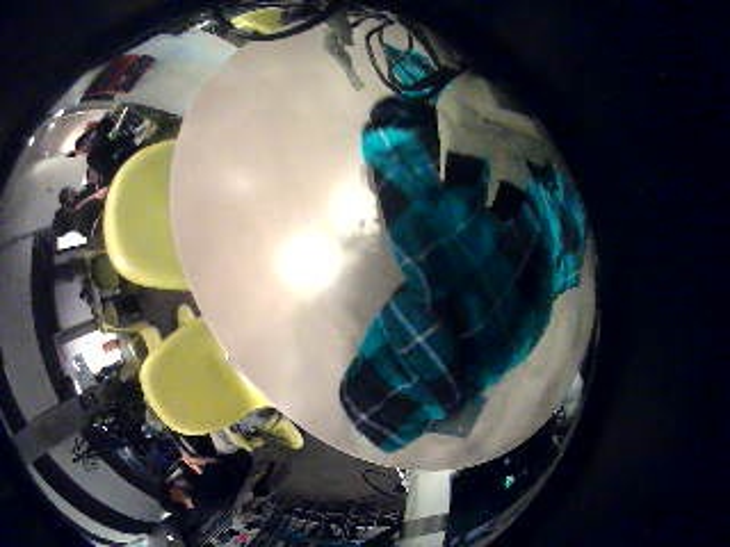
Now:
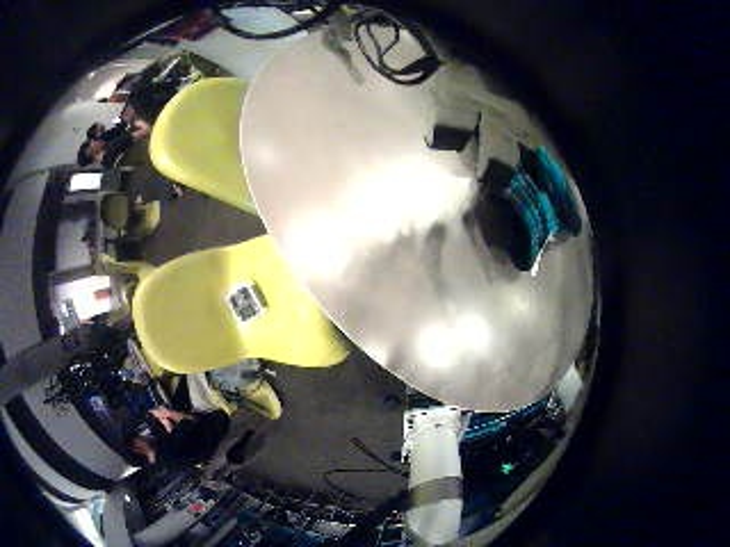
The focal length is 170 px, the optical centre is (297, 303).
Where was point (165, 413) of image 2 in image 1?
[192, 460]
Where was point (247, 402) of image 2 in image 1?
[267, 436]
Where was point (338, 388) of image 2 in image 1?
hidden
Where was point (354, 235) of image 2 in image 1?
[307, 374]
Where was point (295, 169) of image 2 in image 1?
[237, 300]
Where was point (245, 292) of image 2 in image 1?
hidden
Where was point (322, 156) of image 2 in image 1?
[258, 285]
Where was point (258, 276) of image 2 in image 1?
hidden
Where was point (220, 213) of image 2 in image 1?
hidden
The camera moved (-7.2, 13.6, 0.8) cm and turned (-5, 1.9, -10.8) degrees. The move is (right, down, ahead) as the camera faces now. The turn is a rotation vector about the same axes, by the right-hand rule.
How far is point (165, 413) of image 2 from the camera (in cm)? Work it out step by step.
In image 1: (192, 460)
Lens distortion: too large to triangulate
Estimated depth ≈ 89.1 cm
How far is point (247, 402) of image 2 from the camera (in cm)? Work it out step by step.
In image 1: (267, 436)
Lens distortion: too large to triangulate
Estimated depth ≈ 126.9 cm
